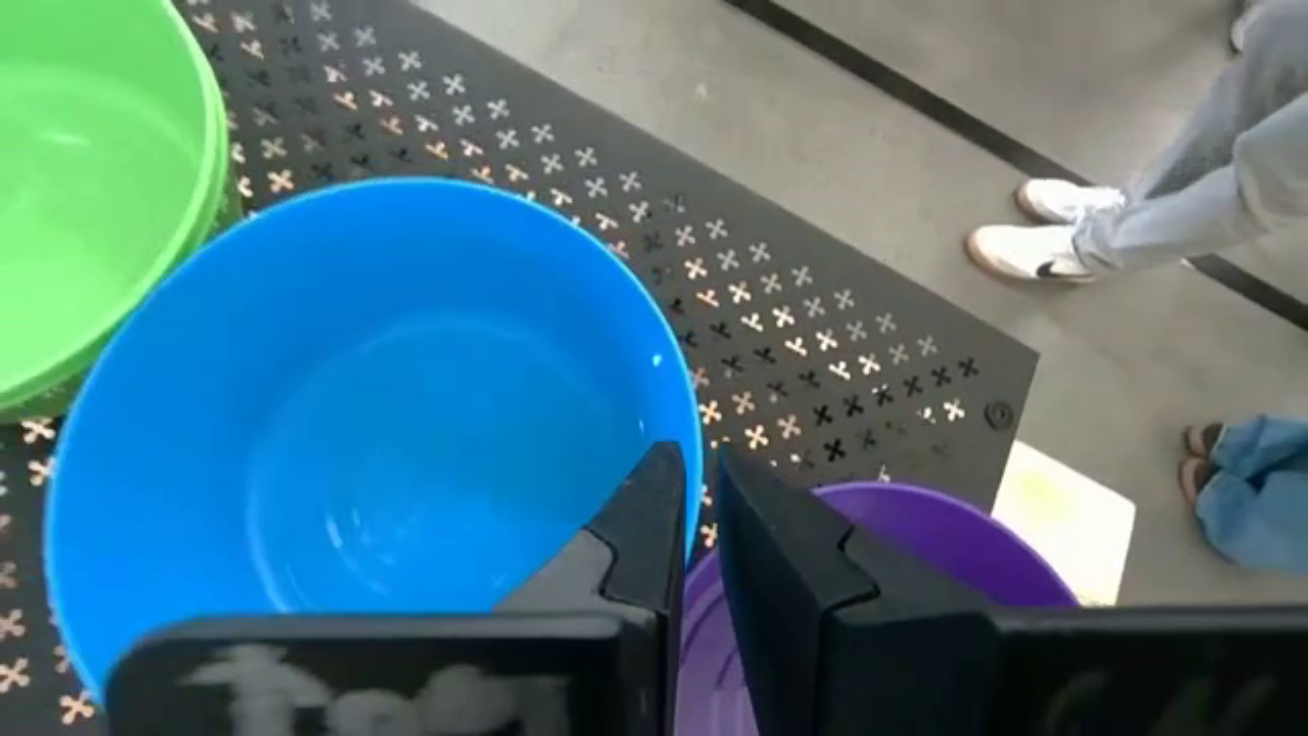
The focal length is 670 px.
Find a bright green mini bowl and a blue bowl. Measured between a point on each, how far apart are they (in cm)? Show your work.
Bright green mini bowl: at (115, 193), depth ≈ 17.8 cm
Blue bowl: at (383, 391), depth ≈ 17.5 cm
Gap across the image ≈ 9.2 cm
Depth gap = 17.8 − 17.5 = 0.3 cm
Total distance = √(gap across the image² + depth gap²) = √(9.2² + 0.3²) = 9.2 cm
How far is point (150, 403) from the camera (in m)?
0.134
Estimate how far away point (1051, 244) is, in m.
1.397
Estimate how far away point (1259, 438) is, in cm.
130.8
